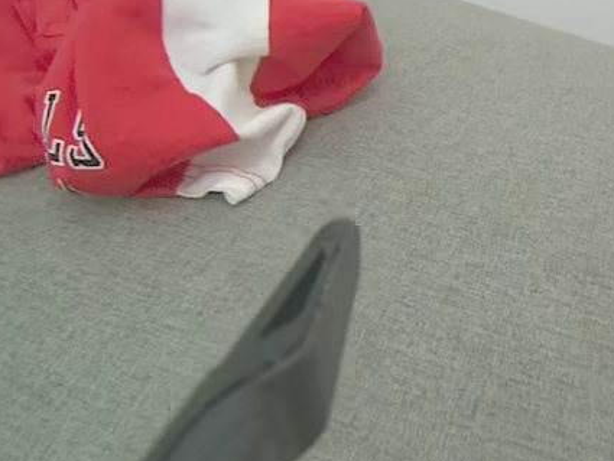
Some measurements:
From where the camera stands, is the point at 513,74 or the point at 28,415 closer?
A. the point at 28,415
B. the point at 513,74
A. the point at 28,415
The point at 607,204 from the point at 85,26, distance?
A. 37.8cm
B. 20.8cm
B. 20.8cm
Which is closer: the point at 552,172, the point at 386,448?
A. the point at 552,172
B. the point at 386,448
B. the point at 386,448
In this image, is the point at 549,120 over 51cm away from the camera?
A. Yes
B. No
B. No
Camera distance of the point at 607,204?
A. 27.3cm
B. 18.7cm
A. 27.3cm
So how far away from us is the point at 85,26 in this picture?
A. 26.4cm
B. 55.1cm
C. 38.1cm
A. 26.4cm
